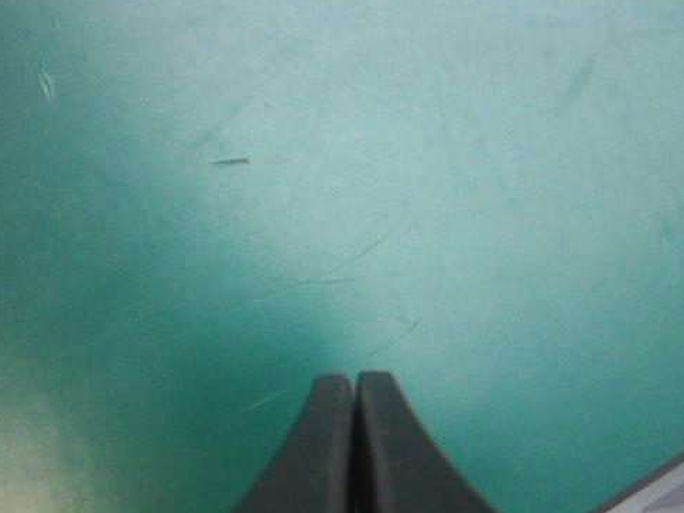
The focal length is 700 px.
What's the distance to pixel 493,157 from the camera position? Tell me briefly.
Answer: The distance from the camera to pixel 493,157 is 6.7 in.
Report the depth value at pixel 67,458. Tell me briefly.
Answer: The camera is separated from pixel 67,458 by 6.0 in.
Camera-to-pixel 10,396 range? Tell me briefly.
Answer: Measured from the camera, pixel 10,396 is 6.0 in away.
Let me check the distance from pixel 10,396 to pixel 67,458. Tell me briefly.
Answer: The distance from pixel 10,396 to pixel 67,458 is 0.7 in.
